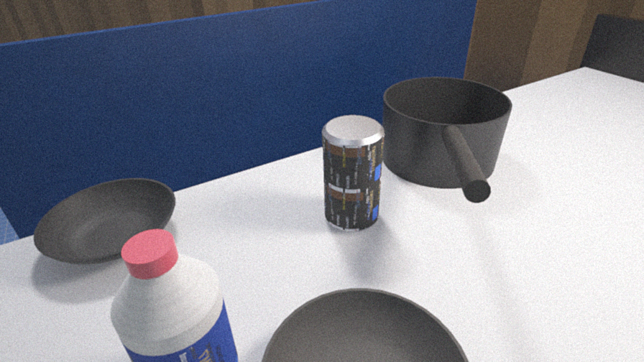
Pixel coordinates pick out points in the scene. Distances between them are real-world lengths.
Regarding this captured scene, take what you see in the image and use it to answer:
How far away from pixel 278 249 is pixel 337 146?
13.6cm

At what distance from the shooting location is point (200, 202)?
20.53 inches

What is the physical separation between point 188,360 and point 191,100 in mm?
697

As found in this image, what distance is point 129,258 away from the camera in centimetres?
23.0

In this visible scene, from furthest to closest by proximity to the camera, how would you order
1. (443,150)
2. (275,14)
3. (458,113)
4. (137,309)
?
(275,14) → (458,113) → (443,150) → (137,309)

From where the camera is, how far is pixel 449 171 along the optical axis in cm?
51.4

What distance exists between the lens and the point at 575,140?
63.0cm

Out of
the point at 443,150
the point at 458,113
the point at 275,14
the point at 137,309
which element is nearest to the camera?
the point at 137,309

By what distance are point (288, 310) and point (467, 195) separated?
0.637 ft

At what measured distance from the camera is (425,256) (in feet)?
1.407

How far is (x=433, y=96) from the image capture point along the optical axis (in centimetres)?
62.9

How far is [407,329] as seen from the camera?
0.336 meters

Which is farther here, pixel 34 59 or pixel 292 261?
pixel 34 59

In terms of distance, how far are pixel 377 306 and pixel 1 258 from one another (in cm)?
42.0

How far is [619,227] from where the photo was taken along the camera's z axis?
45.8 cm

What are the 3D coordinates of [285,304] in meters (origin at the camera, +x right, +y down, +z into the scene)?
(-0.035, 0.119, 0.381)

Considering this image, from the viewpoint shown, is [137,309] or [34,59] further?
[34,59]

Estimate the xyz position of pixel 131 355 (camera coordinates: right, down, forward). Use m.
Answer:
(-0.122, 0.112, 0.254)

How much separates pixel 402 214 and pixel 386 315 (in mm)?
168

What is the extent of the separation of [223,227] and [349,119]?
19.9 centimetres

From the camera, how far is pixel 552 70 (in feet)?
7.843

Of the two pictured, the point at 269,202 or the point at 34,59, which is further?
the point at 34,59

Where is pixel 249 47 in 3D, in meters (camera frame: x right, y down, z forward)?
(-0.159, -0.291, 0.865)
